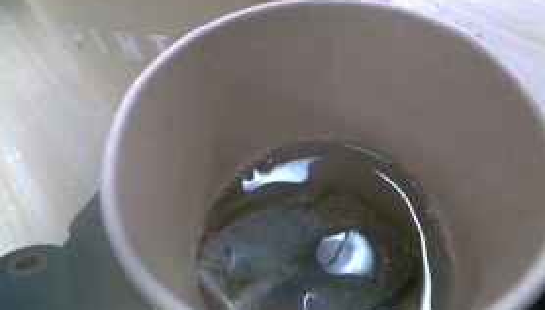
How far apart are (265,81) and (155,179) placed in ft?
0.12

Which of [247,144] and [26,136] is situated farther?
[26,136]

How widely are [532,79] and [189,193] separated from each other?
8.59 inches

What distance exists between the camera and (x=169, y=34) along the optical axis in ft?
0.40

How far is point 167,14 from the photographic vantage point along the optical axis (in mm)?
116

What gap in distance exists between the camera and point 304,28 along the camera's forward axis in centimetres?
9.1

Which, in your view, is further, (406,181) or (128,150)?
(406,181)

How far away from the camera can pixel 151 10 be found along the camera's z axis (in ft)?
0.38

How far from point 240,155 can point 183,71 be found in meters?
0.04

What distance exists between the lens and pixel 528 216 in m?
0.07

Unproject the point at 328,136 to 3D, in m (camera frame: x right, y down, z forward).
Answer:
(0.016, -0.006, 0.125)

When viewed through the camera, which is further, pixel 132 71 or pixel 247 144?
pixel 132 71

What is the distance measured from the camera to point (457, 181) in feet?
0.31

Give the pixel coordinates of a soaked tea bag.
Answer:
[291, 265]

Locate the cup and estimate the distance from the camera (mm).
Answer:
(330,89), 107 mm

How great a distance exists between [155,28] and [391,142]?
0.07m

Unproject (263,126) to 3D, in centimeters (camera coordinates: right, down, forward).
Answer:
(-0.2, -0.8, 11.6)

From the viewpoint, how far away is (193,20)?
0.12 meters

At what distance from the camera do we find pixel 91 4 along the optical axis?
0.12 m
